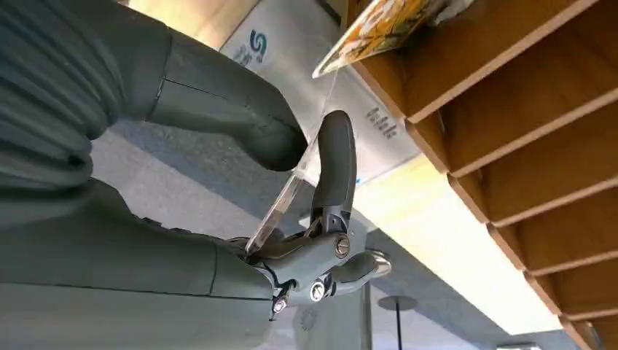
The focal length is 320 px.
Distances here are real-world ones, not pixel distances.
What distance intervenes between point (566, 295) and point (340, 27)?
15.2 centimetres

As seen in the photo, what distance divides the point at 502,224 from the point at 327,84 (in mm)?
101

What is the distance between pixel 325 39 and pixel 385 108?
0.047m

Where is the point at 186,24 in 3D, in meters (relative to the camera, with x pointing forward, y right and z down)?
(0.178, -0.070, -0.087)

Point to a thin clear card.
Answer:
(285, 198)

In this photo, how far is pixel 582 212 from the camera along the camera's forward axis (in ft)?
0.387

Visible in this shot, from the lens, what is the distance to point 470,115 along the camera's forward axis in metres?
0.124

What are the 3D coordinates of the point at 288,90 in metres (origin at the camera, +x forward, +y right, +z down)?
(0.167, -0.011, -0.046)

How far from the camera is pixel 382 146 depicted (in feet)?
0.615

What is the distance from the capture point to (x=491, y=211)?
0.120 meters

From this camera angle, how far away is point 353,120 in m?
0.176

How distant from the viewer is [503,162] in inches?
5.01

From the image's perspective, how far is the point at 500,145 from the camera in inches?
4.14

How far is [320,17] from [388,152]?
8.5cm

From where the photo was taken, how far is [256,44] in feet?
0.508
